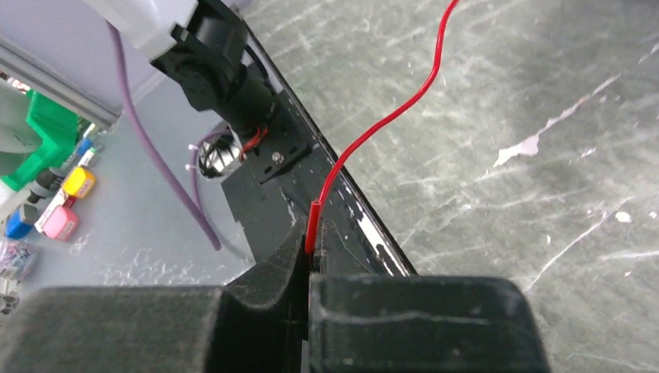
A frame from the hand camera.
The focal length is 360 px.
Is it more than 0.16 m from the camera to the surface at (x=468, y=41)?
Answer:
yes
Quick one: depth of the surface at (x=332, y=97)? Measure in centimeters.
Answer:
40.8 cm
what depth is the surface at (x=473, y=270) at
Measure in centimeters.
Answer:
26.1 cm
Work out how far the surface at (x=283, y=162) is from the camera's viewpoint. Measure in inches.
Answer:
15.1 in
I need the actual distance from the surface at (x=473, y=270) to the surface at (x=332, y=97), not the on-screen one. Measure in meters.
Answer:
0.244 m
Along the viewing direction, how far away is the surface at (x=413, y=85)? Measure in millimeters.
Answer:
362 mm
